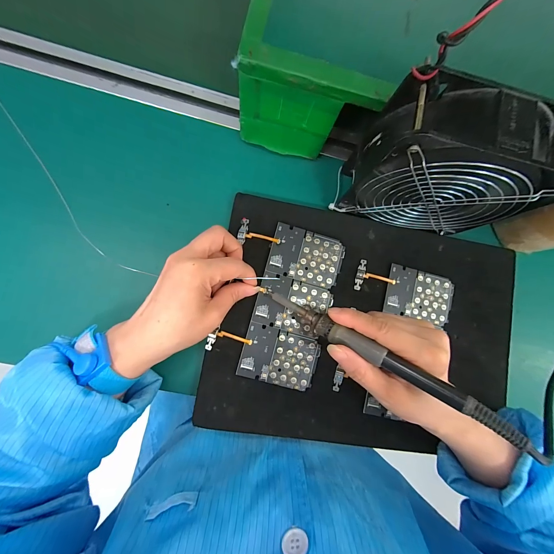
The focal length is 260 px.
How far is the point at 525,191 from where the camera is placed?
19.3 cm

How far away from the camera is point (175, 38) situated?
564mm

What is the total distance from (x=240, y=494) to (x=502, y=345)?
33.1 centimetres

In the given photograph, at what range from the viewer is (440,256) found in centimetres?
31.2

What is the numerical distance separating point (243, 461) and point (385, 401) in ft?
0.515

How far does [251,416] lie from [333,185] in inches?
10.74

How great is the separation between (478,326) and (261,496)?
298mm

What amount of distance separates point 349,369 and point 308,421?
11.1 cm

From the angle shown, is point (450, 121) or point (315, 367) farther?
point (315, 367)

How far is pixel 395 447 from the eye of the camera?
0.288 metres

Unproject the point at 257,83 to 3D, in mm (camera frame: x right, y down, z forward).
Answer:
(-16, -163, 219)

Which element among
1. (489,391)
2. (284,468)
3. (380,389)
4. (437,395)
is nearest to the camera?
(437,395)

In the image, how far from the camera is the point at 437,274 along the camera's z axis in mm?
309

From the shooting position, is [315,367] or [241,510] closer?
[241,510]

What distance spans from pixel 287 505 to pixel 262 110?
356 millimetres

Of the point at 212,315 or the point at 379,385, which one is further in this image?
the point at 212,315

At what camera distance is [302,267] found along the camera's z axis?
0.286m

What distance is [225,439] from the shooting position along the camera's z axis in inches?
11.81

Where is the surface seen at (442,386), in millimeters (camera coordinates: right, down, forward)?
(114, 75, 179)

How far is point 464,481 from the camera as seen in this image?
243mm

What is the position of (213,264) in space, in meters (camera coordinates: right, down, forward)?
(-0.053, -0.011, 0.217)

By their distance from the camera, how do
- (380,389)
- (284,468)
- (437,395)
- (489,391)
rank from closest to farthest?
1. (437,395)
2. (380,389)
3. (284,468)
4. (489,391)

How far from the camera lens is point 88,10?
46.8 centimetres
